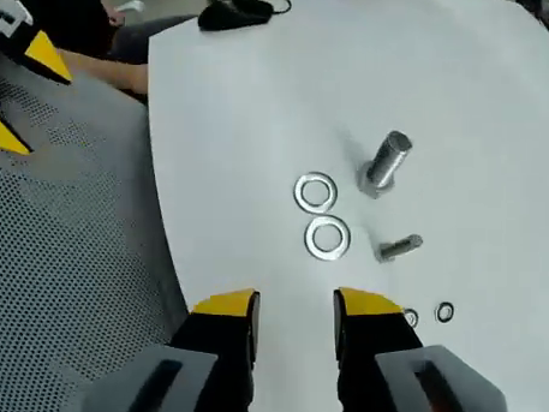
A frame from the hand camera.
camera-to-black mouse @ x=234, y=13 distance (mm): 275
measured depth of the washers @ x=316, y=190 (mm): 207
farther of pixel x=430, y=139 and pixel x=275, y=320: pixel x=430, y=139
